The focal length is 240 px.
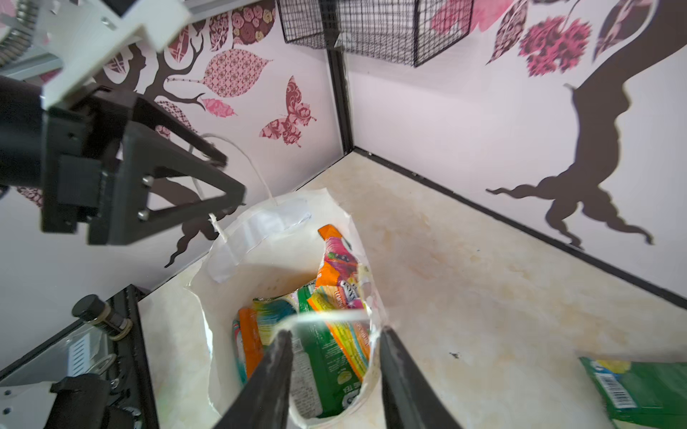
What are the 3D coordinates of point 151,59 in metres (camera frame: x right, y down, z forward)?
(-0.354, -0.265, 0.465)

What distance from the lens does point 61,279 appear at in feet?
1.701

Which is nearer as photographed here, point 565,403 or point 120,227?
point 120,227

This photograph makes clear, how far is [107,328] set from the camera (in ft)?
1.574

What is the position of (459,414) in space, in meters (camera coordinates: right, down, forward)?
(0.174, 0.270, 0.334)

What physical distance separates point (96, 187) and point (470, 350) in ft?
1.583

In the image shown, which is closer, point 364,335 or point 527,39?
point 364,335

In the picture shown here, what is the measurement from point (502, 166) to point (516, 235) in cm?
14.0

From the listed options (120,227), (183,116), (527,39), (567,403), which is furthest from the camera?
(183,116)

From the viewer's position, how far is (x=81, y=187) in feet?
0.421

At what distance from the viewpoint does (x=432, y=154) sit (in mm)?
645

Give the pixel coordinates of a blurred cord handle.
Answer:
(330, 314)

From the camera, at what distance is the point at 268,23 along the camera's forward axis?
1.861 feet

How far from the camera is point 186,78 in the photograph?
513 millimetres

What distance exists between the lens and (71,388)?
305mm

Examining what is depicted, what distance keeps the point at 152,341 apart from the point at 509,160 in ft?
2.688

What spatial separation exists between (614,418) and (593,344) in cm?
9.1

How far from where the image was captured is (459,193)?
25.09 inches
